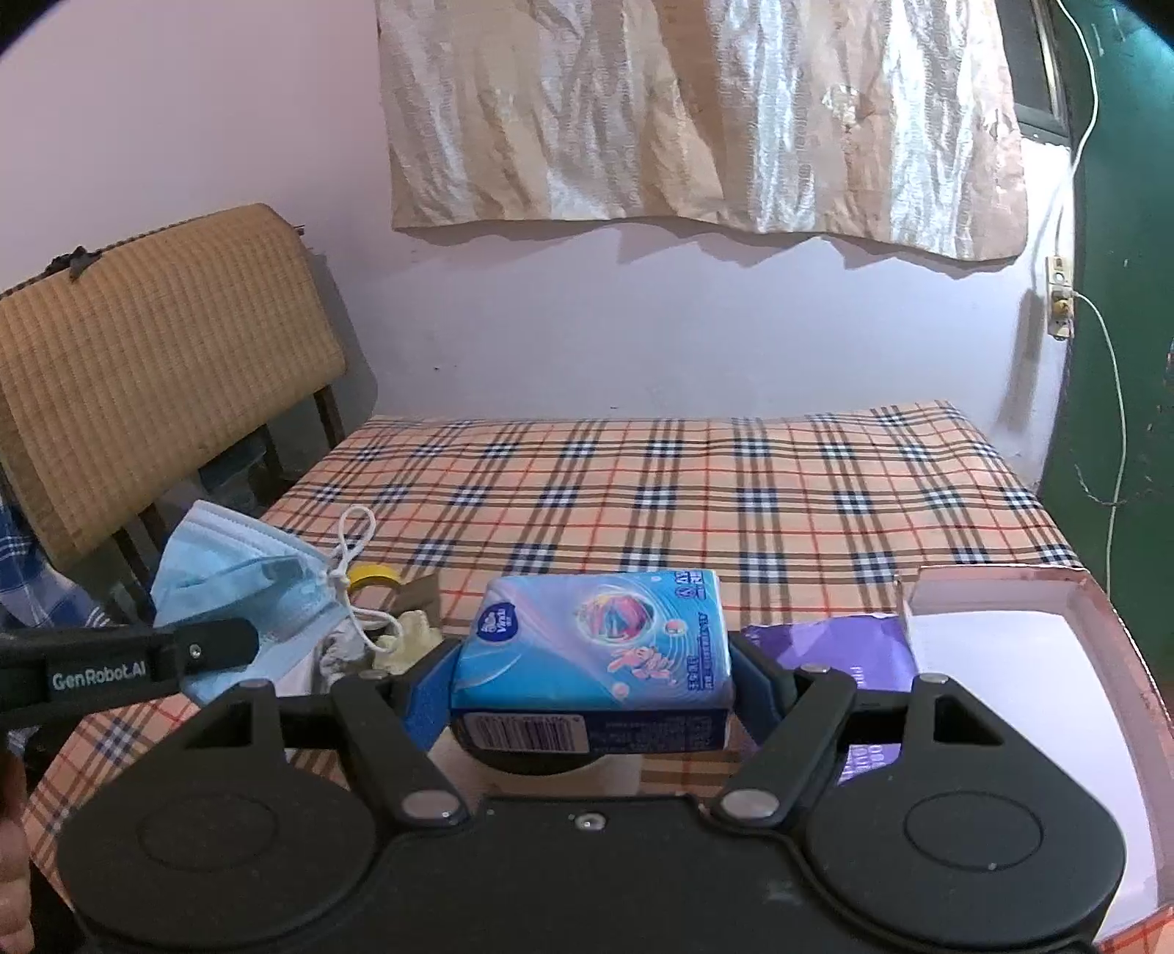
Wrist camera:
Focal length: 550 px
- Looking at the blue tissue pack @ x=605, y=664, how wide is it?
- 6.3 cm
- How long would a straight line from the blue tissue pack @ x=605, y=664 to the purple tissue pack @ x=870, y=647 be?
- 19.7 cm
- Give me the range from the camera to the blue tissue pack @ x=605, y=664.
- 12.0 cm
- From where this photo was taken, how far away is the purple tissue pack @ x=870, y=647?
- 25.2 cm
